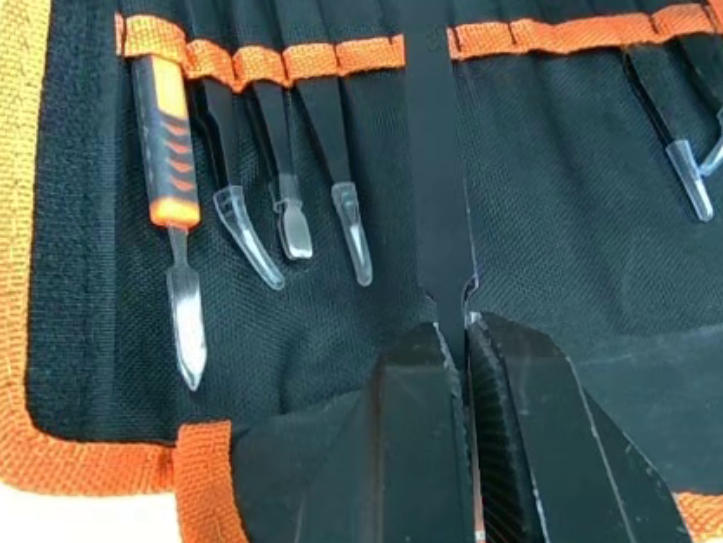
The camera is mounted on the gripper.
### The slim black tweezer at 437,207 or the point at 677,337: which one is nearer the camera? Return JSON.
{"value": "slim black tweezer at 437,207"}

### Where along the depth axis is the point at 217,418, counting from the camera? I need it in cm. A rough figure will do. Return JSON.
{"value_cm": 14}

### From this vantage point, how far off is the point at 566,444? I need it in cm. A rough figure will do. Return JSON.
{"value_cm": 7}

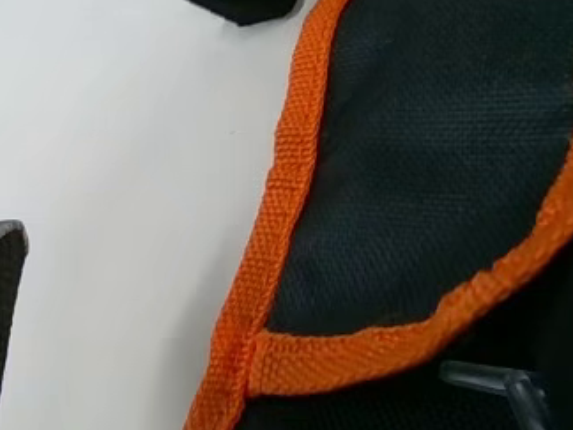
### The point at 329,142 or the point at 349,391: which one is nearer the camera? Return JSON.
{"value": "point at 349,391"}

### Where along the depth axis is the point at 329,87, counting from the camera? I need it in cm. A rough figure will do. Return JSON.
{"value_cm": 14}

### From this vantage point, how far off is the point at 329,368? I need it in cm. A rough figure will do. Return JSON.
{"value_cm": 11}

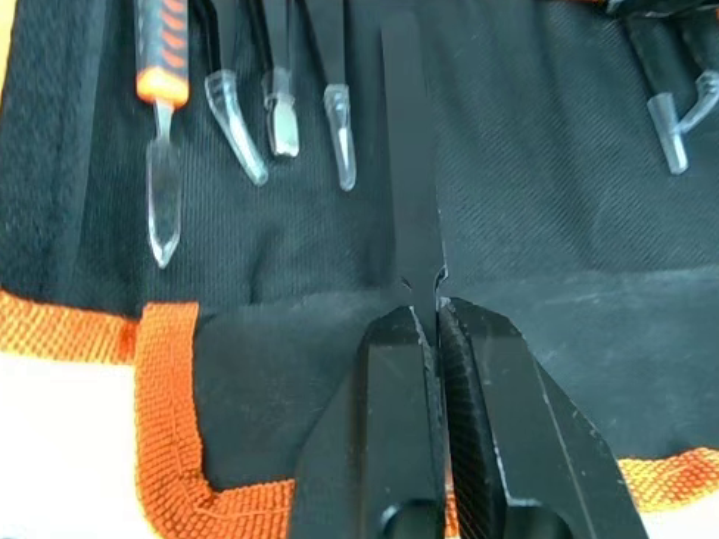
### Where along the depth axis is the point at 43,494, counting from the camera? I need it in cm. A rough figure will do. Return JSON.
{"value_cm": 11}

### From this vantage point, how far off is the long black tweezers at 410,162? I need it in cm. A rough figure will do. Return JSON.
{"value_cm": 12}

